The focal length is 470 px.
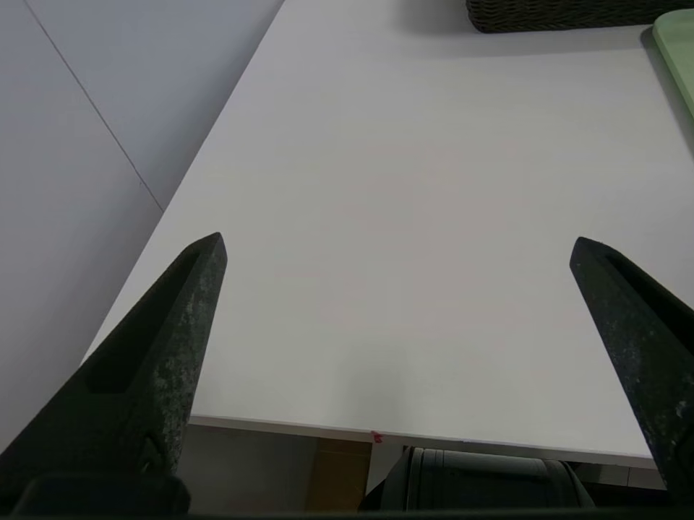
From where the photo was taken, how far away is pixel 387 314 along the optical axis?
0.292 meters

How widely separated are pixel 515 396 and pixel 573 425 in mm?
31

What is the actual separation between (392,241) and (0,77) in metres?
0.264

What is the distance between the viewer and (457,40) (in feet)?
1.636

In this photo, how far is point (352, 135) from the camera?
1.372ft

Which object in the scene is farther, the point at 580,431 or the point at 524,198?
the point at 524,198

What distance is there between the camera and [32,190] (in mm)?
312

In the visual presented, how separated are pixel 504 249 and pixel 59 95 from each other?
323 mm

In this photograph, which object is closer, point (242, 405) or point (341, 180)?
point (242, 405)

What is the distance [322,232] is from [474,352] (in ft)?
0.467

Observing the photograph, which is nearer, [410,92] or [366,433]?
[366,433]

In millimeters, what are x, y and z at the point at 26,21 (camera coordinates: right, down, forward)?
(-203, -151, 302)

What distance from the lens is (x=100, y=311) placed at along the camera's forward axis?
370mm

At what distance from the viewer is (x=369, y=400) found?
0.258 metres

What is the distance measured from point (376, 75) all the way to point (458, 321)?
302mm

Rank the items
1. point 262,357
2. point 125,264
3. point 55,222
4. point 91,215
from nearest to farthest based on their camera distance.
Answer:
1. point 262,357
2. point 55,222
3. point 91,215
4. point 125,264

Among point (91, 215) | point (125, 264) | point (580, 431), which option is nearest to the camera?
point (580, 431)

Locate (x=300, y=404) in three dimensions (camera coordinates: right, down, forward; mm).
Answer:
(-26, 82, 264)

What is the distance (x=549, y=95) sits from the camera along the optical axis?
408mm

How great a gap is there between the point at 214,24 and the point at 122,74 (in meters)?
0.162

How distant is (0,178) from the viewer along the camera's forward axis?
291 mm

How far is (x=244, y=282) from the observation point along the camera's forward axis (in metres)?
0.329

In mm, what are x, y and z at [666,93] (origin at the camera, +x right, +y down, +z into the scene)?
(272, -142, 384)
